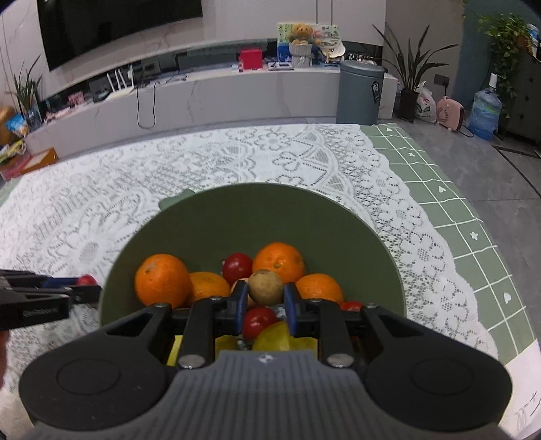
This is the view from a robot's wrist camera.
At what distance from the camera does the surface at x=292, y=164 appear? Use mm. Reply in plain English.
From the viewpoint of this photo, the surface at x=292, y=164 is 377mm away.
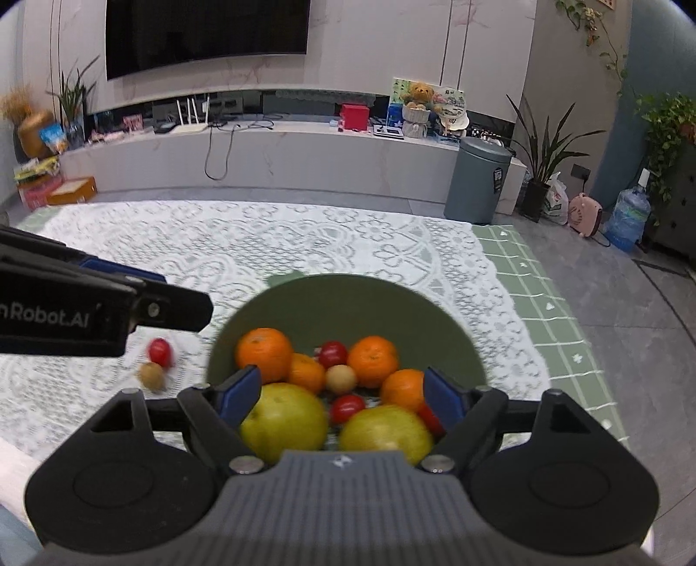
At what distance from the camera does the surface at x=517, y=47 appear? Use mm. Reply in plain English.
From the viewpoint of this photo, the surface at x=517, y=47 is 1222mm away.
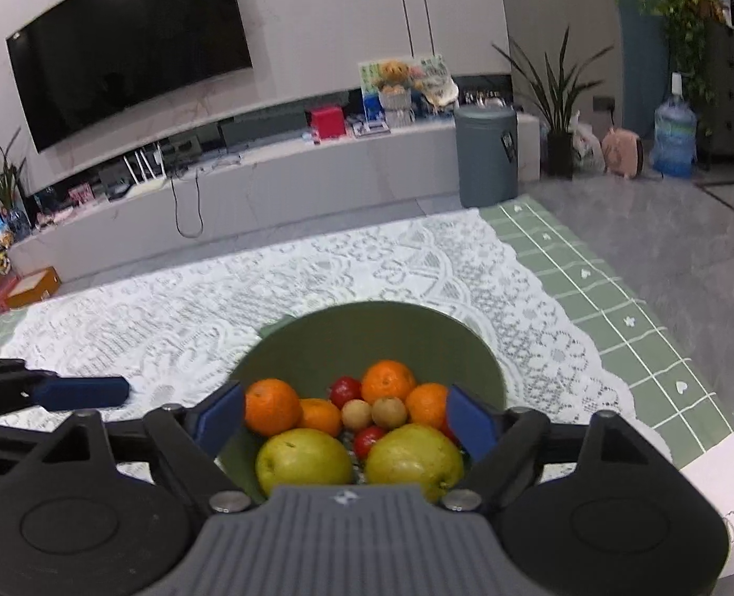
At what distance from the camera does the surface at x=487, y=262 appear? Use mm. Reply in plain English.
From the viewpoint of this photo, the surface at x=487, y=262 is 497mm away.
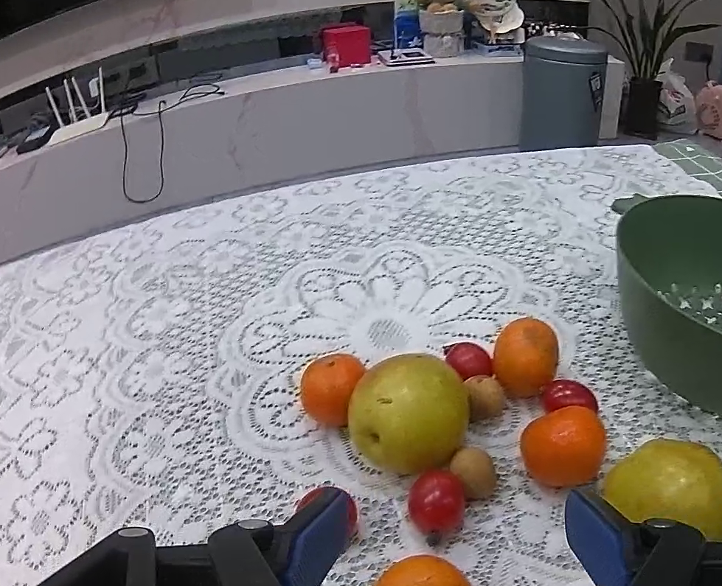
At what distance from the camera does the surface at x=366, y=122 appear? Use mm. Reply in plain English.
From the viewpoint of this photo, the surface at x=366, y=122 is 1637mm away.
